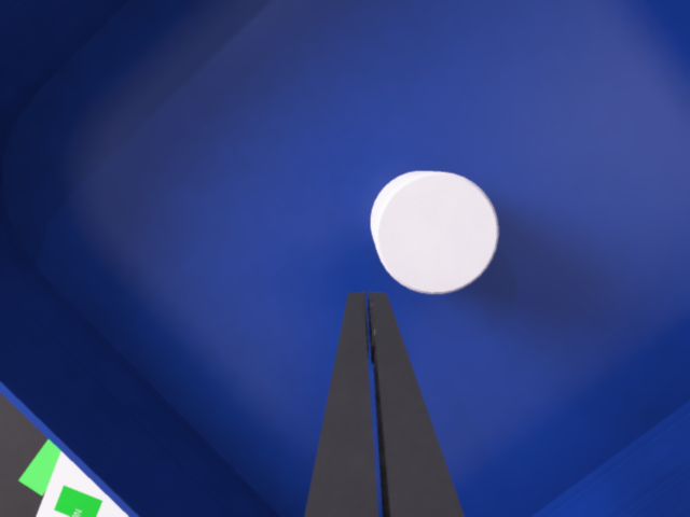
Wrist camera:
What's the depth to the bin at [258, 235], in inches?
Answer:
Around 9.2in
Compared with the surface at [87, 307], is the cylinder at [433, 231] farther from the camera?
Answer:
No
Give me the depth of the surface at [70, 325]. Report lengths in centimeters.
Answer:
Around 22.8cm
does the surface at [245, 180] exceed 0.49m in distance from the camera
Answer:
No
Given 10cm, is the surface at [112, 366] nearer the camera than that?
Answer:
No
